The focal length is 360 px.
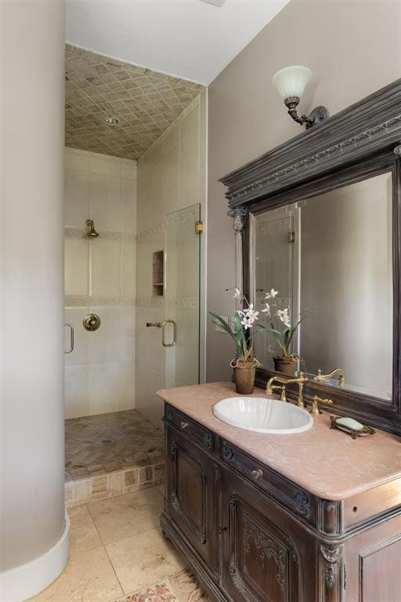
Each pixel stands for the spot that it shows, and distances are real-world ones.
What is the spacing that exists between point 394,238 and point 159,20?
1745 mm

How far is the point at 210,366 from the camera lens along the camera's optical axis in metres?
2.47

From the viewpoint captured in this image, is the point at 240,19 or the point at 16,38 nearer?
the point at 16,38

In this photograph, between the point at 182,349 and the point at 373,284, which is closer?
the point at 373,284

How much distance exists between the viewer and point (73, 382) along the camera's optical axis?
3.52 meters

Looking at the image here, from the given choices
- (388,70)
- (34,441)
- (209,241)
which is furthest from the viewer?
(209,241)

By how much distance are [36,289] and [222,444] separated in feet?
3.50

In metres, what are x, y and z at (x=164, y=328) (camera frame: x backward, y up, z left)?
(-2.92, -0.23, 0.30)

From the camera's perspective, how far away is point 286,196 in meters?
1.74

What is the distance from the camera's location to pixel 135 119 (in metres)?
2.93

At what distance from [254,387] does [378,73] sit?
151cm

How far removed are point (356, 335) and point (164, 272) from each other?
1.96 meters

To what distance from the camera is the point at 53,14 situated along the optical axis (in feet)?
5.48

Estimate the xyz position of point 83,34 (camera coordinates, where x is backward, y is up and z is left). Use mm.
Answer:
(-2061, 1540, 676)

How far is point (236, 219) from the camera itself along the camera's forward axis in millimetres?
2051

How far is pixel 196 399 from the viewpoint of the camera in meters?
1.70

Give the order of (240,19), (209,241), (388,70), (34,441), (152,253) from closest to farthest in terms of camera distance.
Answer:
(388,70) → (34,441) → (240,19) → (209,241) → (152,253)

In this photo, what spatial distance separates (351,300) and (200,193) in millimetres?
1529

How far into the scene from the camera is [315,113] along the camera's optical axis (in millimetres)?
1573

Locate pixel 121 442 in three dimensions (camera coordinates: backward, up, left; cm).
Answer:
(-286, -113, 64)

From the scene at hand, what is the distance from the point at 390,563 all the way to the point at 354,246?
1054 millimetres

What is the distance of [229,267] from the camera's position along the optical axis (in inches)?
88.8

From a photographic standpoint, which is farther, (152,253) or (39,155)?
(152,253)
